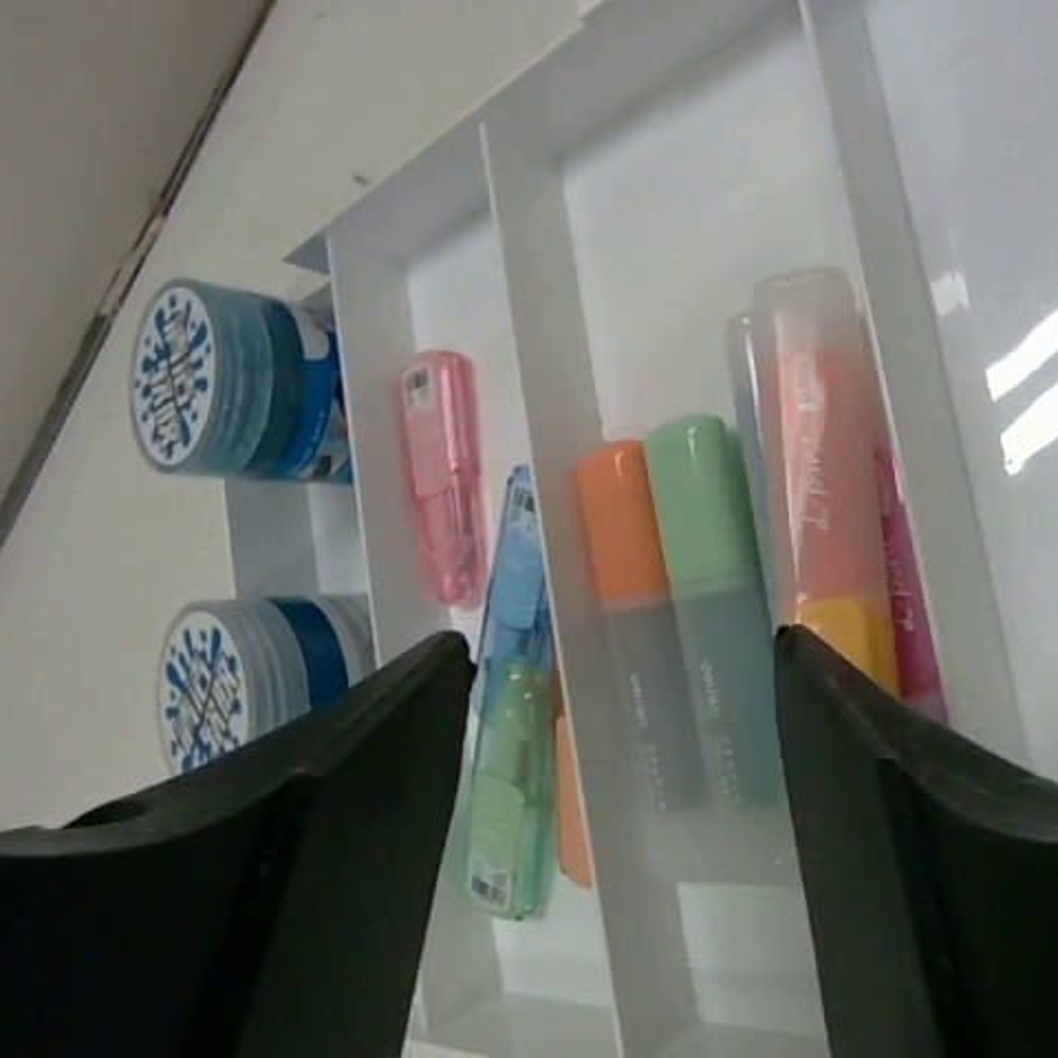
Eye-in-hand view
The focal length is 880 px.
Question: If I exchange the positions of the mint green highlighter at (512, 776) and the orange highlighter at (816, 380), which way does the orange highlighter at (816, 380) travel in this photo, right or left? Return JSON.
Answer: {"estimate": "left"}

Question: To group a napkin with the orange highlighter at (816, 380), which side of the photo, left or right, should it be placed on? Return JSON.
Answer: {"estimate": "right"}

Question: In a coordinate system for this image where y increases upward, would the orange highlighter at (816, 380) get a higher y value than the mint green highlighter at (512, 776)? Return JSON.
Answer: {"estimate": "yes"}

